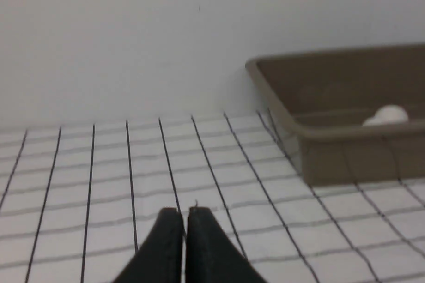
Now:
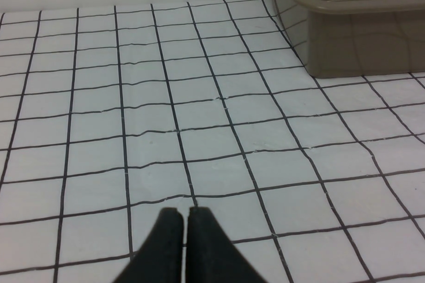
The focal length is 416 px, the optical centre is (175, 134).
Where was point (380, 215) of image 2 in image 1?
out of view
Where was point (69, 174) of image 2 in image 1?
out of view
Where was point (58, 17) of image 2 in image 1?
[76, 133]
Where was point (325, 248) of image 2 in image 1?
out of view
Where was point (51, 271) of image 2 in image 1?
out of view
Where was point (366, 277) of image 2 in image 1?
out of view
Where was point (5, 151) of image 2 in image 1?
[26, 265]
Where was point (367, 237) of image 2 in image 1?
out of view
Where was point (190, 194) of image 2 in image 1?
out of view
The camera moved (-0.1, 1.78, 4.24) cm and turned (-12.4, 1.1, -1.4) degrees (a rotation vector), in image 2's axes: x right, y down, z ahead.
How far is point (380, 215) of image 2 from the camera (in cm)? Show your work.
Same point in image 1: out of view, so can't triangulate
Depth ≈ 29.5 cm
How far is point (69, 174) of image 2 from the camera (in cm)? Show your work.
Same point in image 1: out of view, so can't triangulate
Depth ≈ 33.2 cm
